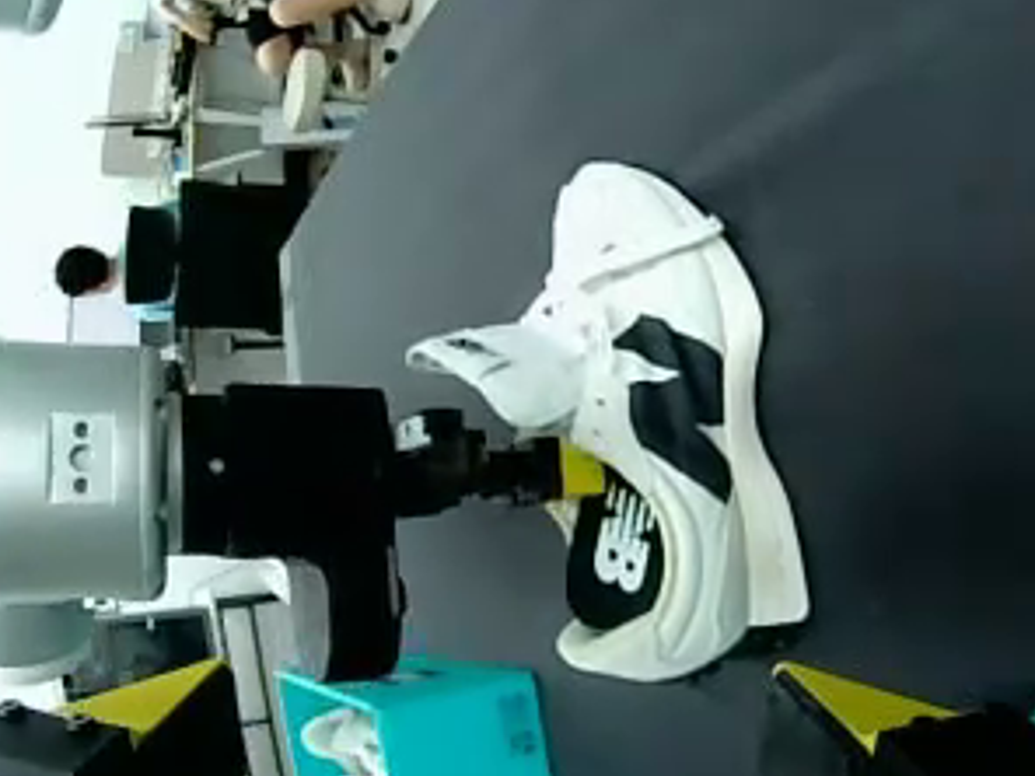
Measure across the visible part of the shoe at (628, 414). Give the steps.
Actual size ≈ 21.2 cm
Endpoints: (552, 267), (742, 633)
Apparent size = √((742 - 552)² + (633 - 267)²) = 412 px
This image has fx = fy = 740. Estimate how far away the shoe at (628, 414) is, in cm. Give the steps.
Distance from the camera = focal length · actual size / apparent size = 740 · 21.2 / 412 = 38.1 cm
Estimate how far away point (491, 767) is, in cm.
53.1
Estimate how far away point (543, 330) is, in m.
0.367
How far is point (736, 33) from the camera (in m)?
0.368
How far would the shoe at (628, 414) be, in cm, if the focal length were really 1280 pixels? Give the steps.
Distance from the camera = focal length · actual size / apparent size = 1280 · 21.2 / 412 = 65.9 cm
